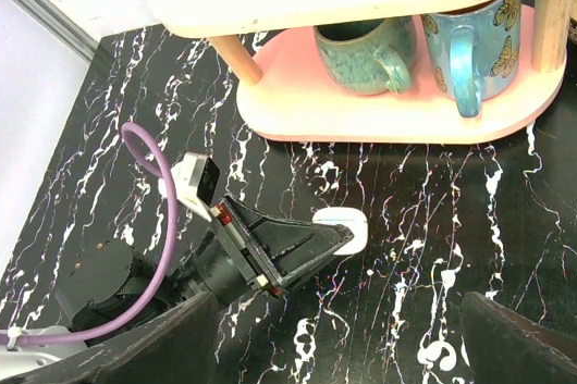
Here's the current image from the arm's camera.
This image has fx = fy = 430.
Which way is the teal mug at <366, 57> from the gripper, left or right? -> Right.
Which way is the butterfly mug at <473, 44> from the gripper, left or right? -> Right.
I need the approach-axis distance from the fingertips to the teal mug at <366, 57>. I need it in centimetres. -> 33.5 centimetres.
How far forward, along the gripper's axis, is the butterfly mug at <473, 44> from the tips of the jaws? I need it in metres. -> 0.265 metres.
